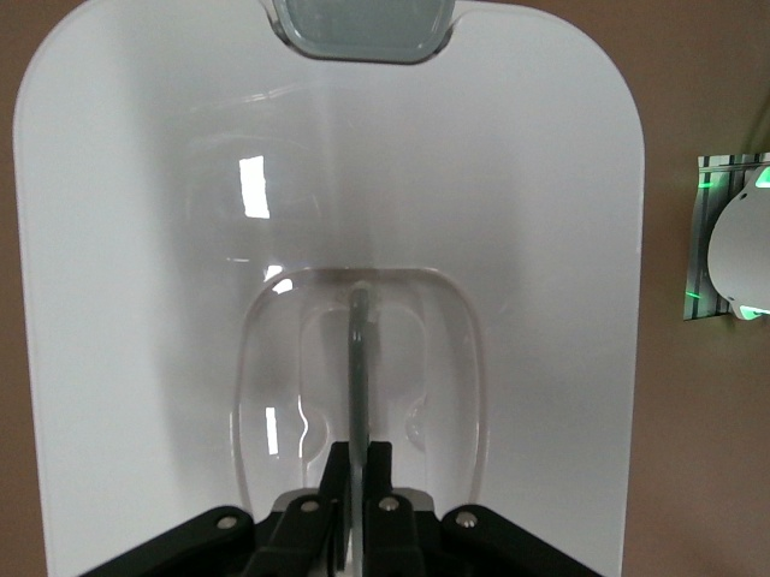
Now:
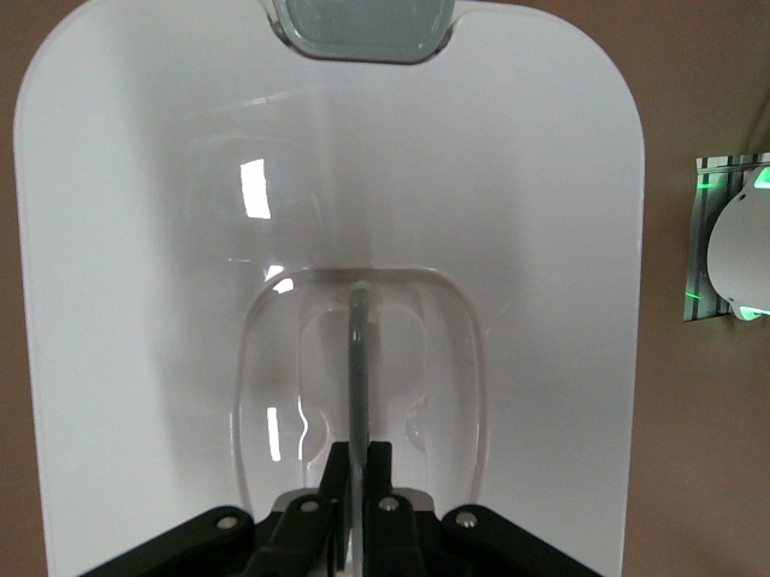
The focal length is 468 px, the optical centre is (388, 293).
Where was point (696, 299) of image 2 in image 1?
[696, 299]
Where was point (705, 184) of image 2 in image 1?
[707, 183]
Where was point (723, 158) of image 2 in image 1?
[725, 157]
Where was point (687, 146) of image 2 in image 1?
[688, 145]
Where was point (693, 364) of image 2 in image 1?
[693, 364]
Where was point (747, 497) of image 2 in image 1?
[747, 497]
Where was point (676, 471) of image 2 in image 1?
[676, 471]
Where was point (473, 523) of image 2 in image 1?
on the gripper
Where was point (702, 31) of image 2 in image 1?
[703, 31]
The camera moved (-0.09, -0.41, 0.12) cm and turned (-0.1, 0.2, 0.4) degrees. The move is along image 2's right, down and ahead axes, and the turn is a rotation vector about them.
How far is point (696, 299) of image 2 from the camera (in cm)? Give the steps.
Same point in image 1: (696, 299)
Lens distortion: small
With the camera's turn undone = (696, 299) rotated by (0.1, -0.2, -0.4) degrees = (694, 296)
Parallax in y = 296 - 299 = -3 px, too small to triangulate
Estimated depth ~ 57.0 cm
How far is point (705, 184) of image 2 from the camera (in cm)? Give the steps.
Same point in image 1: (707, 183)
Lens distortion: small
With the camera's turn undone = (707, 183) rotated by (0.1, -0.2, -0.4) degrees = (704, 180)
Parallax in y = 180 - 184 = -4 px, too small to triangulate
Estimated depth ~ 53.8 cm
